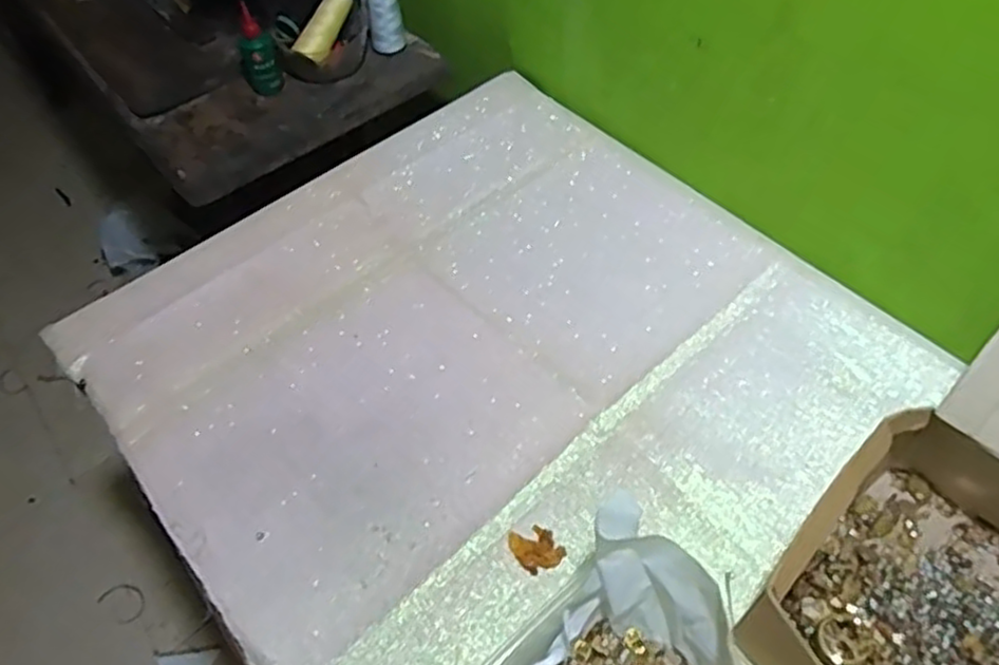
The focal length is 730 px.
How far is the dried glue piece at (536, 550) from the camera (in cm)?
56.4
